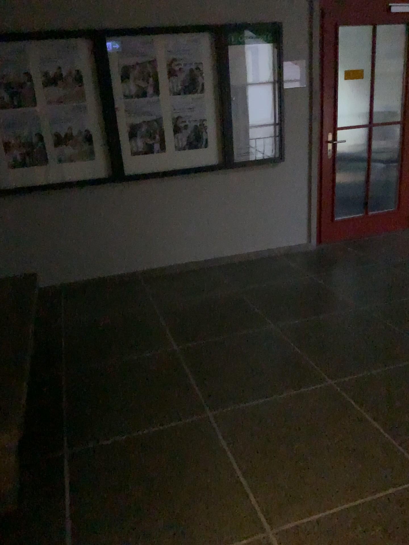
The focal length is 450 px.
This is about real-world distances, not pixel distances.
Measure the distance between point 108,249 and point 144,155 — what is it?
0.86m

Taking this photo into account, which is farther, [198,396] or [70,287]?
[70,287]

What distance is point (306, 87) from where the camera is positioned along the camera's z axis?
4004 mm

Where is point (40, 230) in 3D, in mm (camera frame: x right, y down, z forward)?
(-1335, -300, 3701)

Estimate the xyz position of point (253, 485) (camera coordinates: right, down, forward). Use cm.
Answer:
(19, 85, 175)

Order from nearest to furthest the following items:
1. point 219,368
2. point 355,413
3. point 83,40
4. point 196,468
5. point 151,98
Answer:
point 196,468, point 355,413, point 219,368, point 83,40, point 151,98

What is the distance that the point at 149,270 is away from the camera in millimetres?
4094

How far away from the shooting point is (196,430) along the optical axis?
209cm

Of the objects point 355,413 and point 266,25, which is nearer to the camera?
point 355,413

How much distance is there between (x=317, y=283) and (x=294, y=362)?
1213 millimetres

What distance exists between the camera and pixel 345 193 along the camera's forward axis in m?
4.72

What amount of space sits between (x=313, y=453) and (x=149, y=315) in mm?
1719

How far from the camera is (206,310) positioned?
10.9 feet

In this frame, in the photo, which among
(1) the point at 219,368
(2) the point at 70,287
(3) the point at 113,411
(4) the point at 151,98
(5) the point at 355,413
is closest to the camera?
(5) the point at 355,413

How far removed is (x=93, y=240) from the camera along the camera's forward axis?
12.7ft

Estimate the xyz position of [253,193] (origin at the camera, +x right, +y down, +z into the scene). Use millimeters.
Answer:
(460, -671, 4168)

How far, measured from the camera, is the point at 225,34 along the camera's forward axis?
3.67 metres

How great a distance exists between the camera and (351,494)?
168cm

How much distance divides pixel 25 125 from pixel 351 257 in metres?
2.98

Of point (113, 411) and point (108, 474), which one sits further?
point (113, 411)

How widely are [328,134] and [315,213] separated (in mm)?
739

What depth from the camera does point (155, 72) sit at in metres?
3.60

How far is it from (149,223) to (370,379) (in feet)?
7.59
